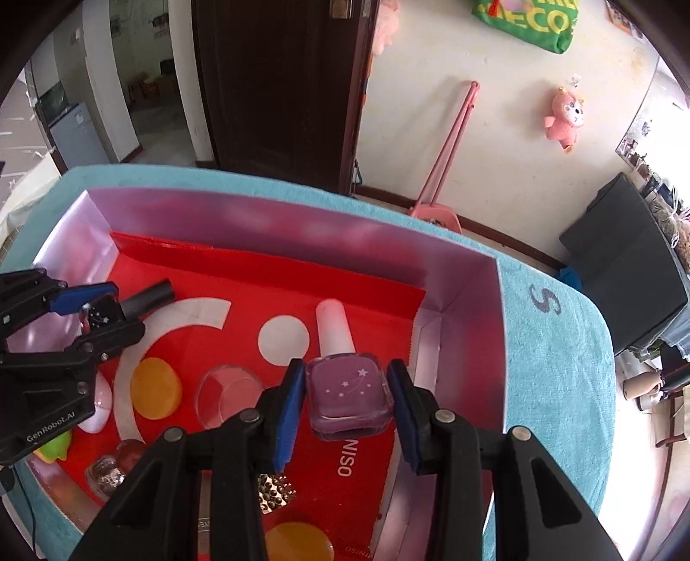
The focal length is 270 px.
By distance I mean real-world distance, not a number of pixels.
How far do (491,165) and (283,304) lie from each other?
1099mm

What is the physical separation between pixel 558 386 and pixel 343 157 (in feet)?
2.665

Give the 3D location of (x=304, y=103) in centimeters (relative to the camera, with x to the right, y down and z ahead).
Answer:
(-12.6, -60.3, 64.4)

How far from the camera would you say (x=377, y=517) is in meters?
0.109

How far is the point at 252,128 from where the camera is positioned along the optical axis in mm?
835

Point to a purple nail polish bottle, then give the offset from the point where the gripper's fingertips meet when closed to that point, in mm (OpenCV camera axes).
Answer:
(349, 395), offset (0, 1, -31)

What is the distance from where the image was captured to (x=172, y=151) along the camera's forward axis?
149.7 cm

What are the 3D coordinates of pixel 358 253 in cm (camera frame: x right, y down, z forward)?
(0.7, -2.4, 13.8)

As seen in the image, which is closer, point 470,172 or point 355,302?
point 355,302

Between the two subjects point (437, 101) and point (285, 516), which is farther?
point (437, 101)

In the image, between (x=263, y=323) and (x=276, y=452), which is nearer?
(x=276, y=452)

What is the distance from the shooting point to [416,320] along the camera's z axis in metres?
0.164

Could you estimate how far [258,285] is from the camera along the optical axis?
16.5cm

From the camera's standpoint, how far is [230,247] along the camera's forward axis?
0.153 m

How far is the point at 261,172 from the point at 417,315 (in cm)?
112.7

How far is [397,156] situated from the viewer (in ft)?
3.287

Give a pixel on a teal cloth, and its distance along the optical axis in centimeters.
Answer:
[555, 345], 17.2 centimeters

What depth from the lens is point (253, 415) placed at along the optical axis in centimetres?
7.5

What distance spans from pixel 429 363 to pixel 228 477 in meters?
0.131
